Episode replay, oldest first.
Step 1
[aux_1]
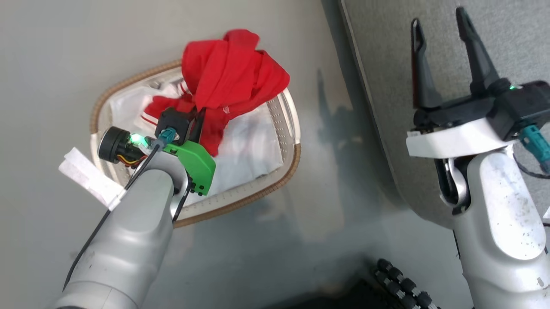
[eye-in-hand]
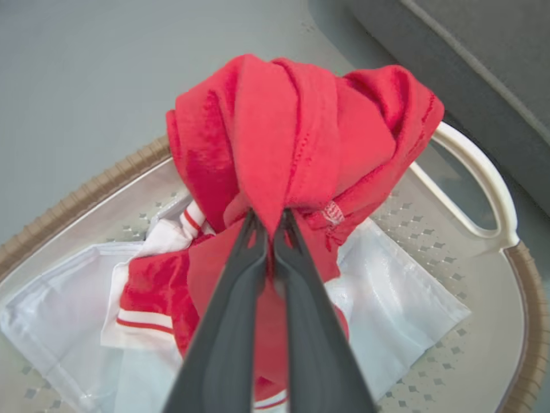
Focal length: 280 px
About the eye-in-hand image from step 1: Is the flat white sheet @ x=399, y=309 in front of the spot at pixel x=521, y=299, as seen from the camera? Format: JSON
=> {"result": false}
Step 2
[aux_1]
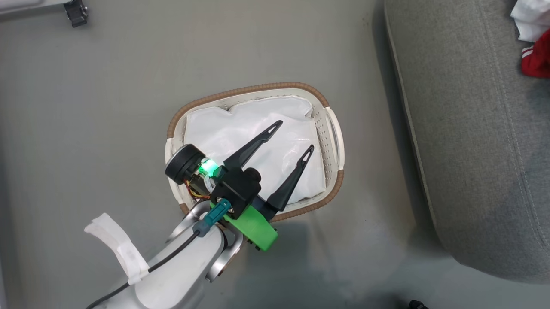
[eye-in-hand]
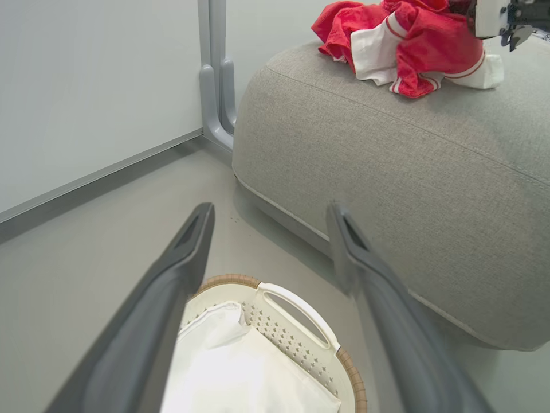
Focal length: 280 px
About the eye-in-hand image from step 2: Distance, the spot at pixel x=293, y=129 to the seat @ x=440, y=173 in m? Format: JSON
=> {"result_m": 0.206}
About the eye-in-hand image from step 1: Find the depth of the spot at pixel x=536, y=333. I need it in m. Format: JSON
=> {"result_m": 0.149}
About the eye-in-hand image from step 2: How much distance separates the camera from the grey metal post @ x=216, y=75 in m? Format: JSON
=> {"result_m": 0.721}
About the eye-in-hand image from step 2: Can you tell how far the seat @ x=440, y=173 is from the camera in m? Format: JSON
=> {"result_m": 0.337}
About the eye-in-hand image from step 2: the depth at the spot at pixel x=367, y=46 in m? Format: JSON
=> {"result_m": 0.360}
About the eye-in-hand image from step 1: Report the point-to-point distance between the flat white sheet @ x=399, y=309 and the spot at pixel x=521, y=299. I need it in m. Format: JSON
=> {"result_m": 0.080}
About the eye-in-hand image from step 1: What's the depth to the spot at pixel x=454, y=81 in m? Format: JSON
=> {"result_m": 0.313}
